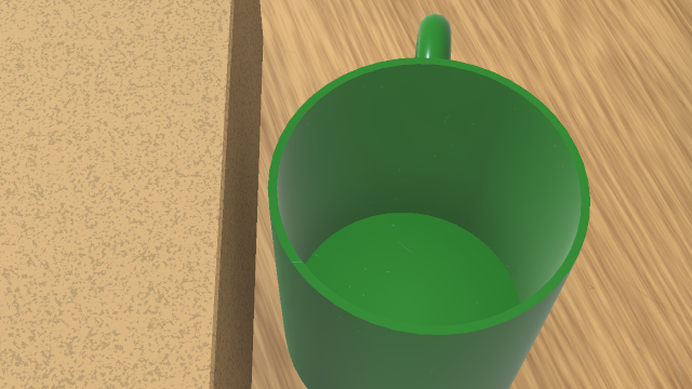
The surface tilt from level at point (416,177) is 89 degrees.
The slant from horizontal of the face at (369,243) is 0 degrees.
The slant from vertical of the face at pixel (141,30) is 90 degrees.
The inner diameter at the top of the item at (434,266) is 3 inches.
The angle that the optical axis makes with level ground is 60 degrees.
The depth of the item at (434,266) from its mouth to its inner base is 3 inches.
